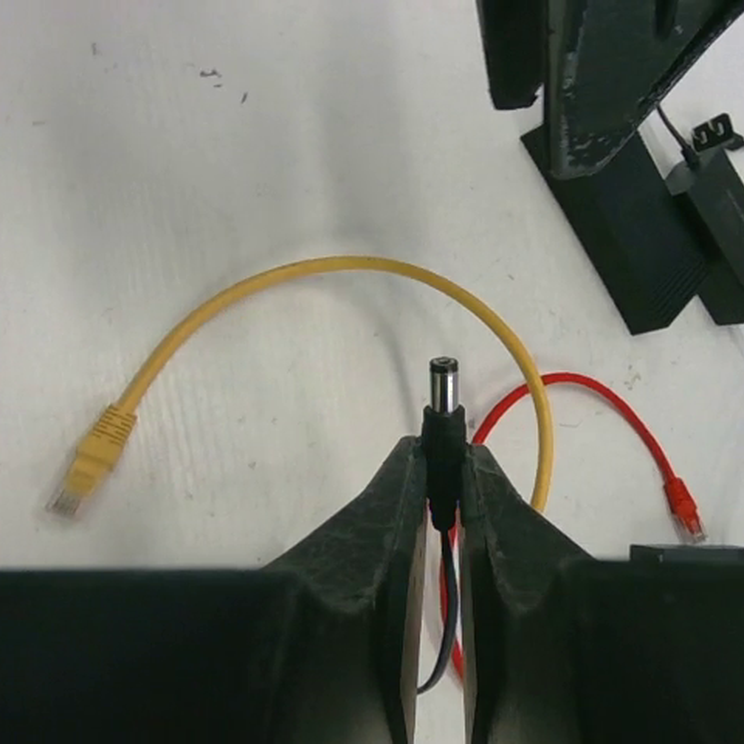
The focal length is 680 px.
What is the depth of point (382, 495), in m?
0.107
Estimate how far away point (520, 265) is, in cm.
37.6
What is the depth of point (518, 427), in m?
0.363
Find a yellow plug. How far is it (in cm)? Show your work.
Position in the image: (101, 445)
Edge pixels: (65, 517), (120, 408)
Apparent span = √((120 − 65)² + (517 − 408)²) = 122 px
True span ≈ 4.2 cm
Depth = focal length × true span / apparent span = 680 × 4.2 / 122 = 23.4 cm
